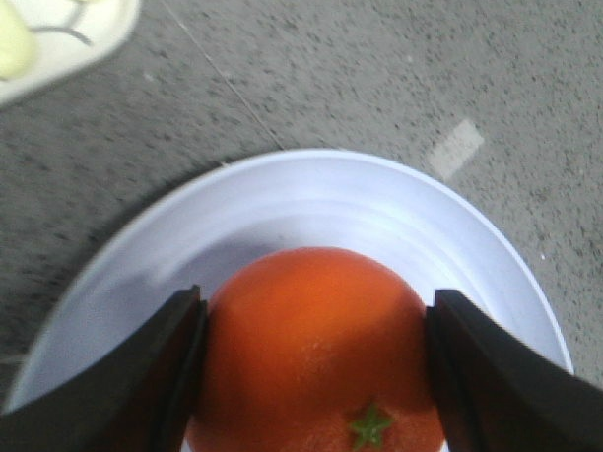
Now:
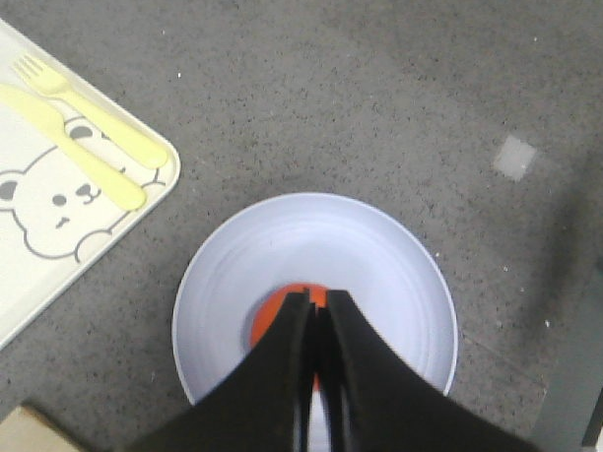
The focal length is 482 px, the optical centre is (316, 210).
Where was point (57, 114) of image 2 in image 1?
out of view
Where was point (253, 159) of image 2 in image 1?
[281, 55]
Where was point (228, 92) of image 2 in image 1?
out of view
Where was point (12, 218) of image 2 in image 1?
out of view
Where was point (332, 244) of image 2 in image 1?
[389, 266]
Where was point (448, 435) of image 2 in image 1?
on the gripper
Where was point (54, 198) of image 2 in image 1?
out of view
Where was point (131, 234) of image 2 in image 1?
out of view
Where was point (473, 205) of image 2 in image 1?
[595, 252]
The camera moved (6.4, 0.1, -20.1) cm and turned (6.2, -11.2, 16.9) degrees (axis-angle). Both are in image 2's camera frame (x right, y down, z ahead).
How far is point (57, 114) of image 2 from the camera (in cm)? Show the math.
In image 1: out of view, so can't triangulate
Estimated depth ≈ 39.7 cm
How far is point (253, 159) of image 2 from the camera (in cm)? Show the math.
In image 1: (281, 55)
Lens distortion: small
Without the rotation = (281, 55) rotated by (-6.2, 11.2, -16.9) degrees = (339, 113)
Parallax in x = 339 − 253 = 86 px
Pixels from centre = 339 − 316 = 23 px
Depth = (focal length × move right − pixels from centre × move ahead) / parallax = (482 × 6.4 − 23 × (-20.1)) / 86 = (3084.8 − (-462.3)) / 86 = 3547.1 / 86 = 41.2 cm
